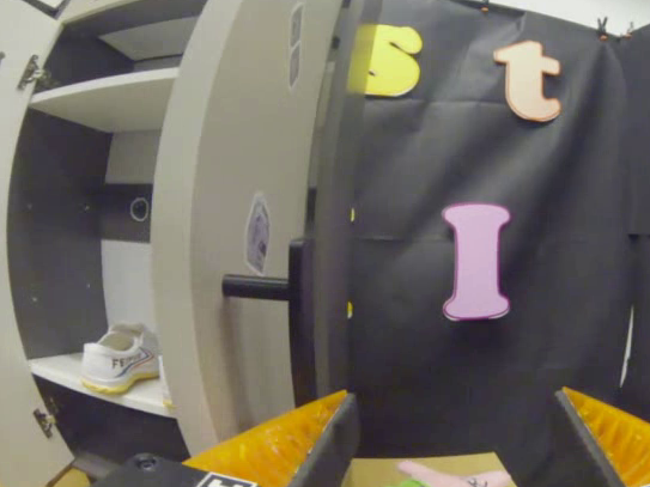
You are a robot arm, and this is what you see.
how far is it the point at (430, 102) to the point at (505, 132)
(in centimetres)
20.8
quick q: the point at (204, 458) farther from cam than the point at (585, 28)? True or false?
false
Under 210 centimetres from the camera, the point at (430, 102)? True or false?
true
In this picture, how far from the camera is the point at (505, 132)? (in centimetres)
83.1
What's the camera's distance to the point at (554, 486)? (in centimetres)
78.8
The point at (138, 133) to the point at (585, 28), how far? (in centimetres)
119.6
